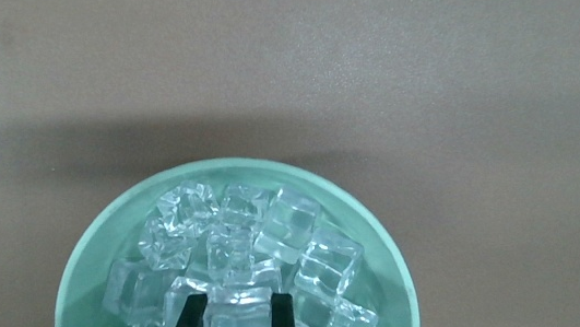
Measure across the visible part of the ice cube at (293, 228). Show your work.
True span ~ 2.1 cm
Endpoints: (264, 216), (311, 235)
Apparent span = sqrt((311 - 264)**2 + (235 - 216)**2) = 51 px
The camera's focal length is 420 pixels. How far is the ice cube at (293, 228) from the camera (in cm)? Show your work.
Distance from the camera = focal length * true span / apparent span = 420 * 2.1 / 51 = 17.3 cm
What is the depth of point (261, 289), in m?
0.18
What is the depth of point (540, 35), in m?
0.19
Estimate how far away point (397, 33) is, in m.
0.19
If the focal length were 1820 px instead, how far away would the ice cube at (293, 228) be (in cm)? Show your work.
Distance from the camera = focal length * true span / apparent span = 1820 * 2.1 / 51 = 74.9 cm
